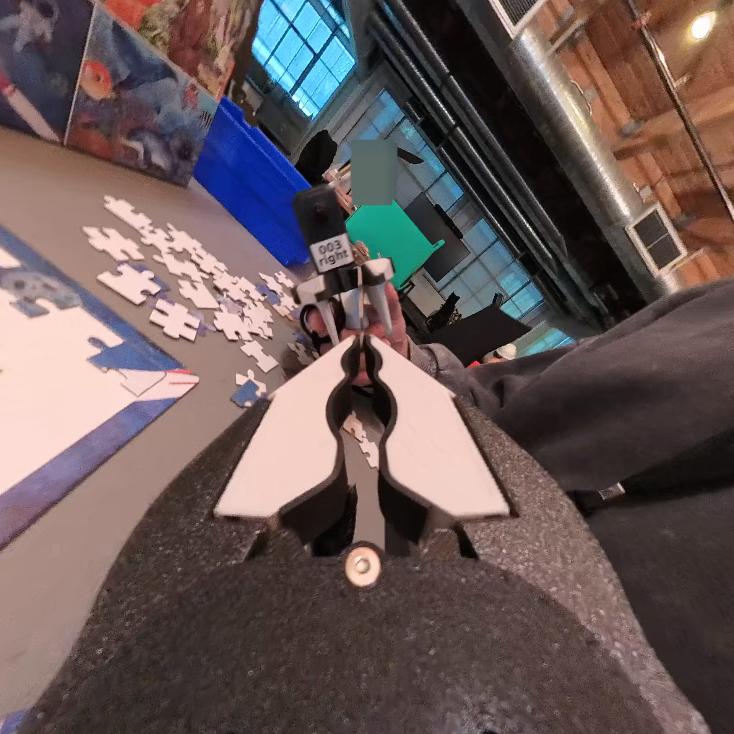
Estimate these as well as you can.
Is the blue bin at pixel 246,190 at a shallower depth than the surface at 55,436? No
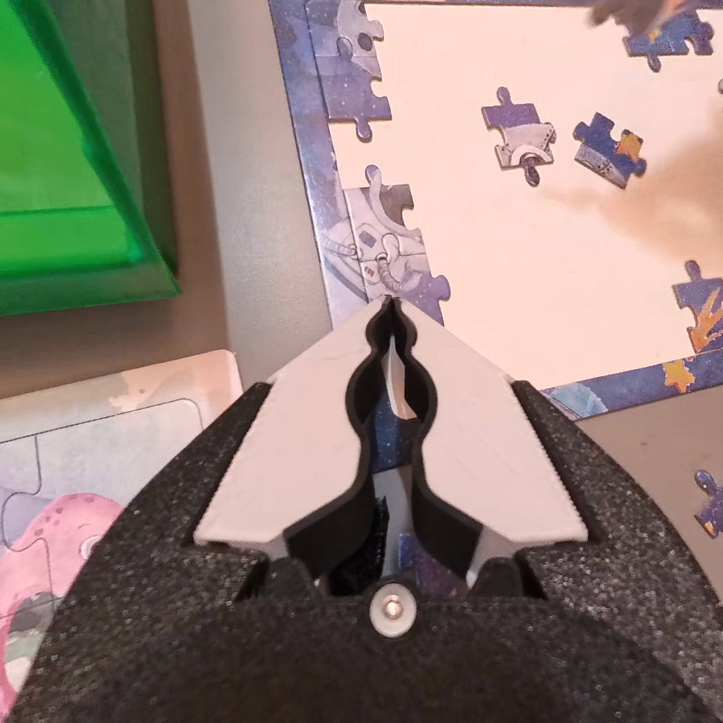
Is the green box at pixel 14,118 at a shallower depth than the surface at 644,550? No
